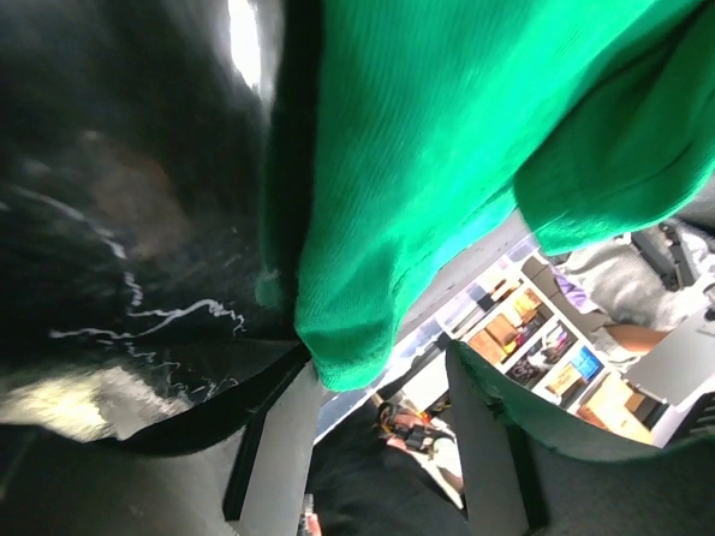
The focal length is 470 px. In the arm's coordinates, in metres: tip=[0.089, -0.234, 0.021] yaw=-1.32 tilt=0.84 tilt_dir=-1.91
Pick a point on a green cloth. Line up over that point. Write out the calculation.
Green cloth: pixel (583, 111)
Going straight down, the gripper lands at: (353, 315)
Gap right in the picture ≈ 0.083 m
Gap up in the picture ≈ 0.038 m
Picture right, in the arm's axes = (cos(yaw), sin(yaw)) = (cos(-1.32), sin(-1.32)) = (0.248, -0.969)
Picture up, in the arm's axes = (-sin(yaw), cos(yaw)) = (0.969, 0.248)
Move = gap right × picture right + gap up × picture up = 0.083 × (0.248, -0.969) + 0.038 × (0.969, 0.248) = (0.057, -0.071) m
Target = tip + move = (0.089, -0.234) + (0.057, -0.071) = (0.146, -0.305) m
Length of the move = √(0.057² + (-0.071)²) = 0.091 m
Lined up to begin with (within 0.02 m)? 0.091 ≥ 0.02, so no
